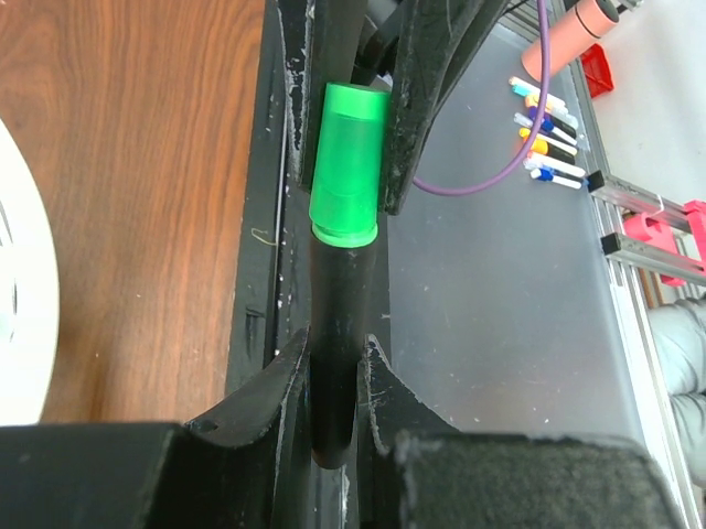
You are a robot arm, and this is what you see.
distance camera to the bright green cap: 9.3cm
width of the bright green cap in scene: 1.4cm
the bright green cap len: 3.4cm
